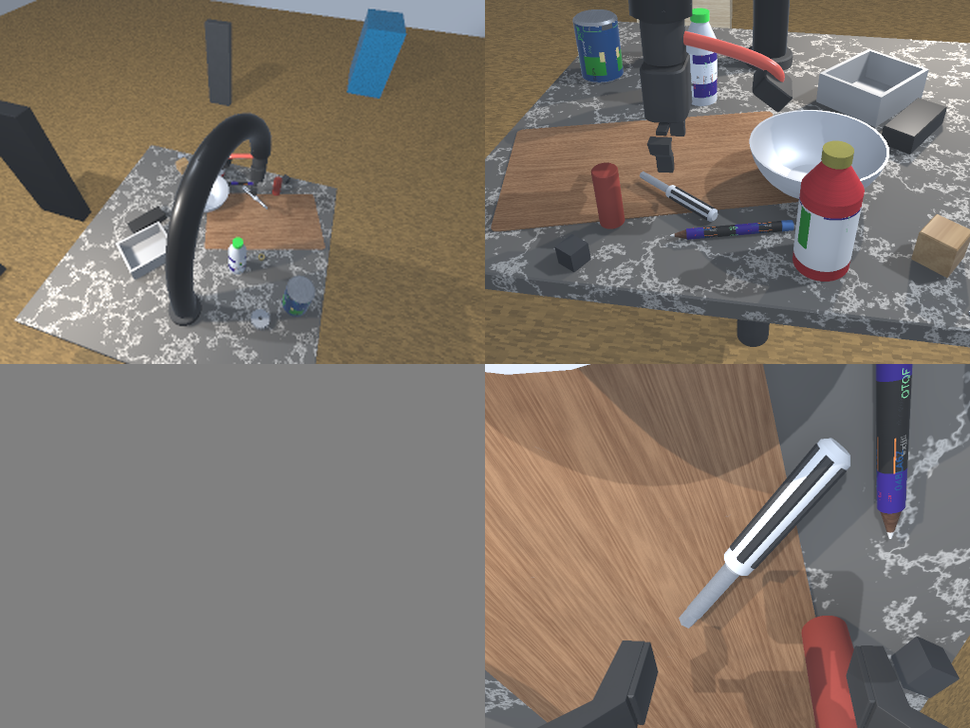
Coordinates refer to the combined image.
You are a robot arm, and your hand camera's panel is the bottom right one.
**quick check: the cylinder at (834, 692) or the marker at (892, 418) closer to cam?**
Pretty sure it's the marker.

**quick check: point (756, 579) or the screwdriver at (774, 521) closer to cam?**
Pretty sure it's the screwdriver at (774, 521).

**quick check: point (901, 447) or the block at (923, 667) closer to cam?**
Pretty sure it's point (901, 447).

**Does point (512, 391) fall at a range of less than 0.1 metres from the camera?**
no

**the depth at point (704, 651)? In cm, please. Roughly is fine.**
About 24 centimetres.

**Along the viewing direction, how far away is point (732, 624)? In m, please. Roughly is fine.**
Around 0.22 metres.

